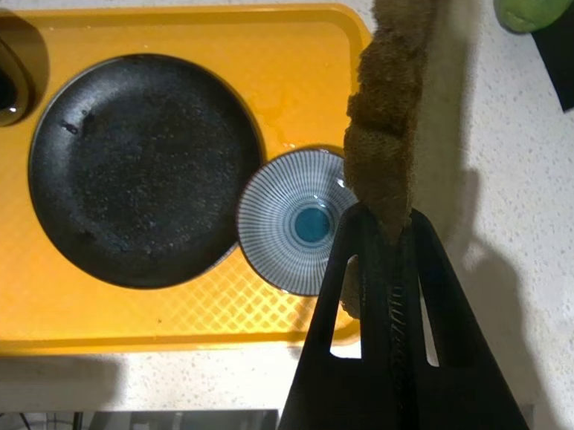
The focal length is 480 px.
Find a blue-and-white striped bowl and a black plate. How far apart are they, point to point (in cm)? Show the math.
Blue-and-white striped bowl: pixel (296, 200), depth: about 42.8 cm
Black plate: pixel (147, 145), depth: about 42.9 cm
Offset in the image plane: about 14.2 cm
Depth offset = 42.9 - 42.8 = 0.1 cm
Total distance = sqrt(offset in the image plane^2 + depth offset^2) = sqrt(14.2^2 + 0.1^2) = 14.2 cm
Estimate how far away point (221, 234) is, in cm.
42.8
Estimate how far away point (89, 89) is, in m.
0.42
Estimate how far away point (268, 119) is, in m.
0.44
